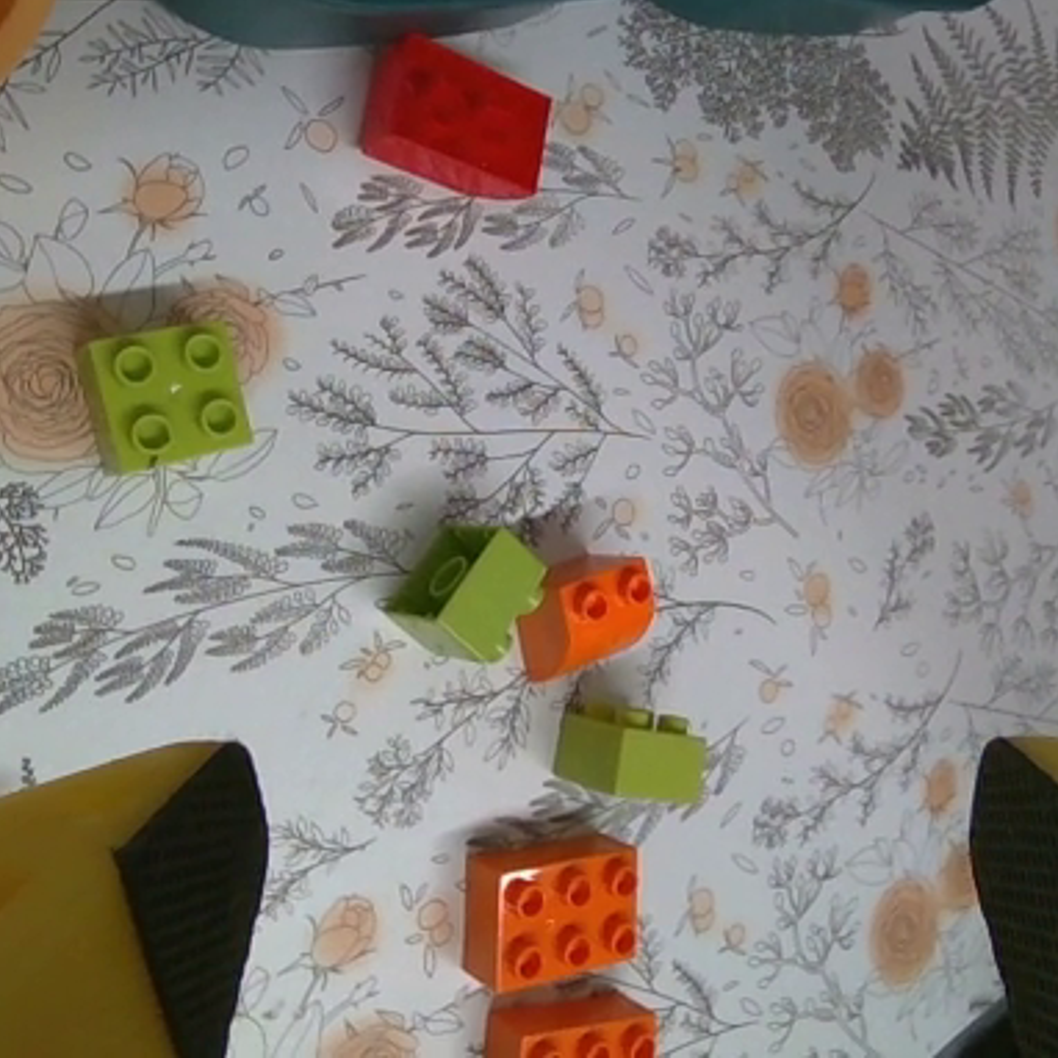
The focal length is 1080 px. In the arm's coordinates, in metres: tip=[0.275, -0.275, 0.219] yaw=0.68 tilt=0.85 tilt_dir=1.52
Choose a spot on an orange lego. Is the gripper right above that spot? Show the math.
Orange lego: pixel (563, 915)
Spot straight below the gripper: (94, 647)
Error right in the image ≈ 0.123 m
Error up in the image ≈ -0.080 m
Image right, in the arm's axes = (cos(yaw), sin(yaw)) = (cos(0.68), sin(0.68)) = (0.778, 0.629)
Image up, in the arm's axes = (-sin(yaw), cos(yaw)) = (-0.629, 0.778)
Move = error right · image right + error up · image up = 0.123 · (0.778, 0.629) + (-0.080) · (-0.629, 0.778) = (0.146, 0.015) m
Target = tip + move = (0.275, -0.275) + (0.146, 0.015) = (0.421, -0.260) m
Distance to move = √(0.146² + 0.015²) = 0.147 m
Lined up (within 0.02 m)? 0.147 ≥ 0.02, so no
